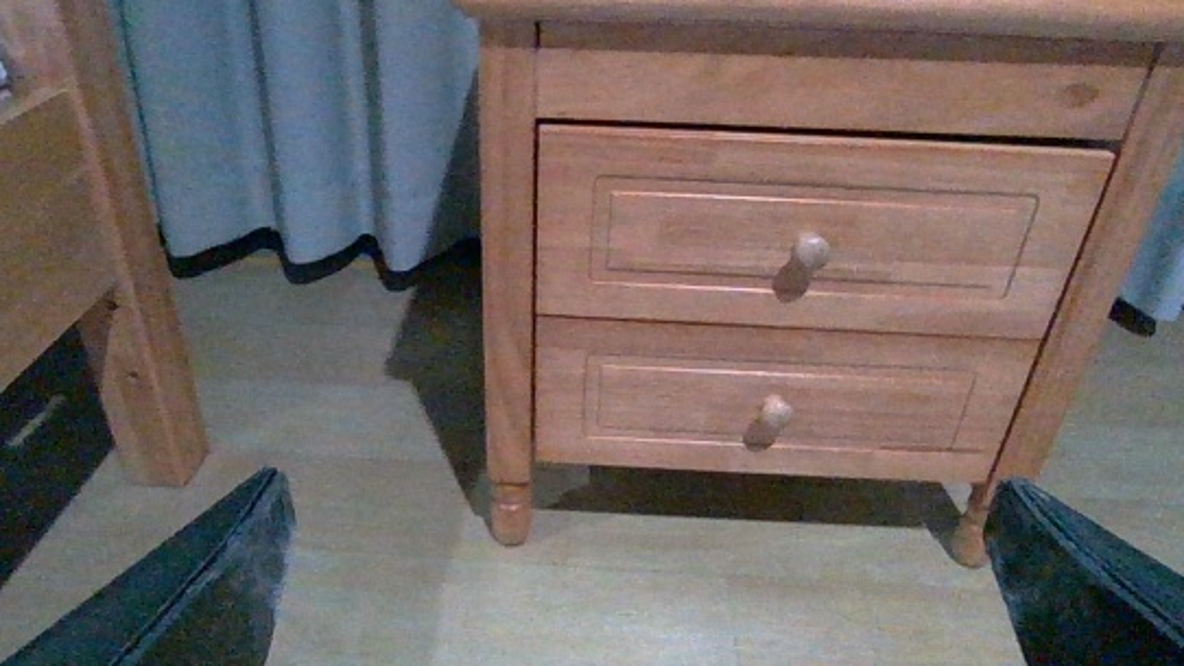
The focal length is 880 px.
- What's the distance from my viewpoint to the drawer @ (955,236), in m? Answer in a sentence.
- Seen from the camera, the drawer @ (955,236) lies at a depth of 0.565 m.
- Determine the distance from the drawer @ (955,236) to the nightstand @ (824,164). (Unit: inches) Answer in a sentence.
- The 3D distance between the drawer @ (955,236) and the nightstand @ (824,164) comes to 4.0 in.
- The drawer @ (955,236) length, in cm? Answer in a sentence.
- Taking its longest dimension, the drawer @ (955,236) measures about 35.2 cm.
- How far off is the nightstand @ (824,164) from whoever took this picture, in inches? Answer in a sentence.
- The distance between the lens and the nightstand @ (824,164) is 21.6 in.
